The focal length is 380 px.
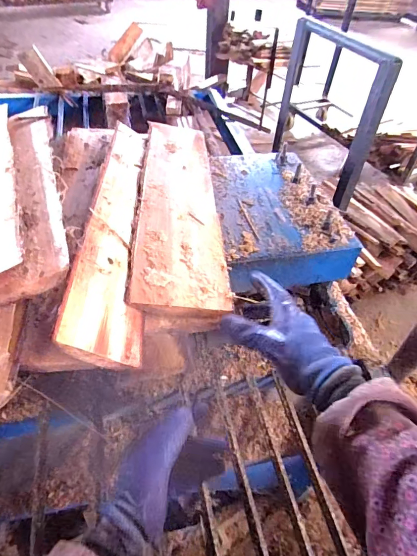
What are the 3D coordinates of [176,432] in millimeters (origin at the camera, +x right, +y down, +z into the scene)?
(-34, 163, 405)

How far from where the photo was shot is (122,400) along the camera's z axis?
1.911 ft

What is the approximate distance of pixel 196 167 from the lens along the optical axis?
0.71 meters

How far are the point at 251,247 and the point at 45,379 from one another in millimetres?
378

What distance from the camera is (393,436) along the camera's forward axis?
33.6 cm

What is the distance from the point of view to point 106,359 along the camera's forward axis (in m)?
0.40

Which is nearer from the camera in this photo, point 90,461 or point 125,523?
point 125,523

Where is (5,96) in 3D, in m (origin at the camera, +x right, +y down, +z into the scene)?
(-0.647, -0.578, 1.220)

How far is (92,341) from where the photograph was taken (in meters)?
0.40

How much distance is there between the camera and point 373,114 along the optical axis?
103.9 cm

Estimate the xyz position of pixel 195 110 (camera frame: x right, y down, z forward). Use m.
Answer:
(-0.041, -0.544, 1.247)

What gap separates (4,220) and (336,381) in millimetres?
413

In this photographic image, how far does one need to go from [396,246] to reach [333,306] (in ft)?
3.41

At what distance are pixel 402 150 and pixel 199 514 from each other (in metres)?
2.58

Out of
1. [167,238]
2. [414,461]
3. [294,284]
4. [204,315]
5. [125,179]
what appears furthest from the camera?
[294,284]

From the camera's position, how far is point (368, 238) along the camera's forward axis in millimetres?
1582

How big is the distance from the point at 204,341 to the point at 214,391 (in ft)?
0.30

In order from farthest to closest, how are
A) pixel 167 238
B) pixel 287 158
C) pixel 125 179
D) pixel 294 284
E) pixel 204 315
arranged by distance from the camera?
1. pixel 287 158
2. pixel 294 284
3. pixel 125 179
4. pixel 167 238
5. pixel 204 315

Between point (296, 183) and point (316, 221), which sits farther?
point (296, 183)

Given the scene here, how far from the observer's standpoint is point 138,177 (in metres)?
0.65

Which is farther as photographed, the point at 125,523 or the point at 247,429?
the point at 247,429

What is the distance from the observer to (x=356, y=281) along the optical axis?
1495 mm

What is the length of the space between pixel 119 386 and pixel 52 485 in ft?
0.61
